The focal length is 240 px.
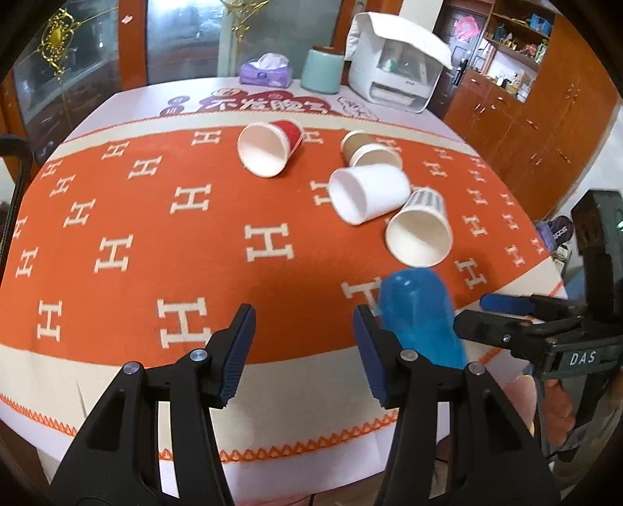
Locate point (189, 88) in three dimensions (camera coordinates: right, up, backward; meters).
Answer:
(-0.313, 0.423, -0.489)

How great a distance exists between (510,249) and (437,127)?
488 millimetres

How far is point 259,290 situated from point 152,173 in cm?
23.2

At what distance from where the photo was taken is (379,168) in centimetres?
26.8

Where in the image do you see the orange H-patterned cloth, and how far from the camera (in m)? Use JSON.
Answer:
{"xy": [129, 217], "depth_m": 0.225}

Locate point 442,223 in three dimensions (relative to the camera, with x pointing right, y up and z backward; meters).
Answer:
(0.137, 0.022, -0.212)

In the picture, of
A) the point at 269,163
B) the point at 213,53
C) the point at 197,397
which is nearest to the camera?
the point at 197,397

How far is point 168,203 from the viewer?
24.9cm

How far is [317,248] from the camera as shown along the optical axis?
25.2cm

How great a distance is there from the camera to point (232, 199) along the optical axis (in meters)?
0.270

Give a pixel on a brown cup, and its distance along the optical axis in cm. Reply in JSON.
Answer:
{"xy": [366, 150], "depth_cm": 27.8}

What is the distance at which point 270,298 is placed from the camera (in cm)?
20.9

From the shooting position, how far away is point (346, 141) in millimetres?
328

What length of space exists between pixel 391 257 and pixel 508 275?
0.799 feet

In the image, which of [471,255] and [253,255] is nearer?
[253,255]

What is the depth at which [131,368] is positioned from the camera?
0.061 m

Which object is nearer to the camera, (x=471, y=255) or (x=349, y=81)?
(x=471, y=255)

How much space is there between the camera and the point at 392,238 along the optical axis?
0.258m

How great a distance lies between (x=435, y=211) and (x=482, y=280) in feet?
0.504
